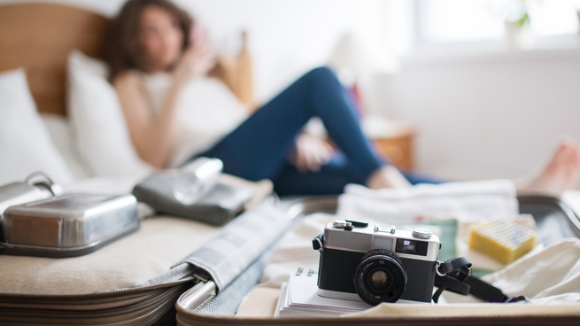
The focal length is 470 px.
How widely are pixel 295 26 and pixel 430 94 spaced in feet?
2.66

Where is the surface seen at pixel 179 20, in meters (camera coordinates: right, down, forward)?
(-0.41, -0.53, 1.74)

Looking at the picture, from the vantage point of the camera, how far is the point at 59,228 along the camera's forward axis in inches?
27.2

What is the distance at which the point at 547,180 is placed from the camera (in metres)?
1.18

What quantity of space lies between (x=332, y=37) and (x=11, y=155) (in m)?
1.84

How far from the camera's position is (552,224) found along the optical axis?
3.07 ft

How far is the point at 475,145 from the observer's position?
238cm

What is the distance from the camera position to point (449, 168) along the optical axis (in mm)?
2510

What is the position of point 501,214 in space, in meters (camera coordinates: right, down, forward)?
(0.45, 0.11, 0.98)

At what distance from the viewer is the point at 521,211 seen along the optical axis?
1038 millimetres

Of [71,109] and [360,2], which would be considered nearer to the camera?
[71,109]

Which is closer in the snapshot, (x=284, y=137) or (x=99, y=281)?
(x=99, y=281)

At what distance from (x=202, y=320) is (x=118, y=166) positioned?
0.90 m

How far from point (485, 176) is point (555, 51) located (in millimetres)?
677

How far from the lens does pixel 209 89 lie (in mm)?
1697

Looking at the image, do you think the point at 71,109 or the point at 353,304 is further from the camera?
the point at 71,109

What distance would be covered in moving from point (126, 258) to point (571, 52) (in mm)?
2009

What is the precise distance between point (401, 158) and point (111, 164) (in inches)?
54.0

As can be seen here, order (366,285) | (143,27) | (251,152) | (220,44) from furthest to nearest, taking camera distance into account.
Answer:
(220,44) → (143,27) → (251,152) → (366,285)

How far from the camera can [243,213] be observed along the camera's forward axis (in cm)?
92

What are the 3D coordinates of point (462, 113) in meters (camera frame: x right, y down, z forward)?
(0.89, -0.25, 2.40)

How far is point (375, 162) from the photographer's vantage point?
129cm

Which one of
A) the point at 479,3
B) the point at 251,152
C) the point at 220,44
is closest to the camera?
the point at 251,152
